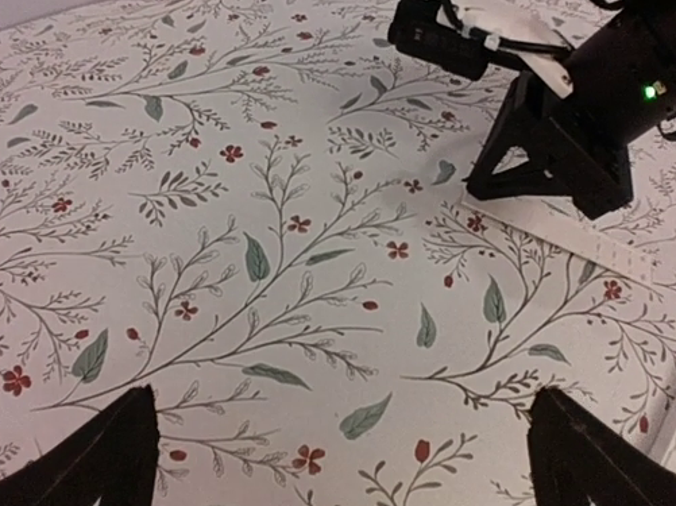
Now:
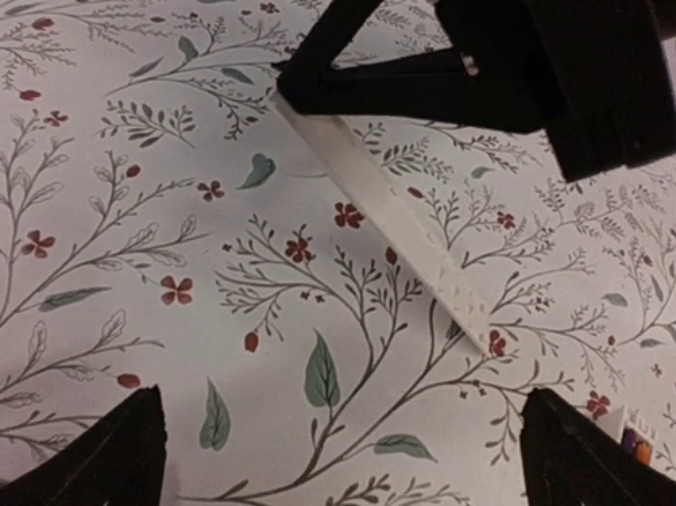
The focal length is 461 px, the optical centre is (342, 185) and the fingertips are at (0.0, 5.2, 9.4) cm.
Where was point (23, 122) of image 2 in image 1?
[269, 144]
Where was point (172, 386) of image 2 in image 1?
[398, 309]
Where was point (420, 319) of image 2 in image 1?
[560, 269]
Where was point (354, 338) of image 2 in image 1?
[515, 280]
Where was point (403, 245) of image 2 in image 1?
[547, 221]
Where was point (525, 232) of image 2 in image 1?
[639, 211]
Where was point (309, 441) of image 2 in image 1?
[486, 344]
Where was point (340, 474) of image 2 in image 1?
[506, 366]
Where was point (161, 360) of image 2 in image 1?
[390, 293]
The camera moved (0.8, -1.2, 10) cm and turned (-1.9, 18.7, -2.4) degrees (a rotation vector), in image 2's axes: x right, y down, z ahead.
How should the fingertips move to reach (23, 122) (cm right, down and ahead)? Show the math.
Match in image 1: (269, 144)
Lens distortion: too large to triangulate
Depth: about 19.4 cm
Right of the camera: about -16.2 cm
Down from the camera: about -3.2 cm
From the fingertips = (right, down, depth) - fingertips = (-16.2, -3.2, 19.4) - (0.0, 5.2, 9.4) = (-16.2, -8.4, 10.0) cm
Between the fingers? no
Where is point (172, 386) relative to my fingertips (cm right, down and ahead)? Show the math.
Match in image 1: (398, 309)
Lens distortion: too large to triangulate
Depth: about 14.6 cm
Right of the camera: about -6.1 cm
Down from the camera: about 7.2 cm
From the fingertips = (right, down, depth) - fingertips = (-6.1, 7.2, 14.6) - (0.0, 5.2, 9.4) = (-6.1, 2.0, 5.2) cm
Between the fingers? no
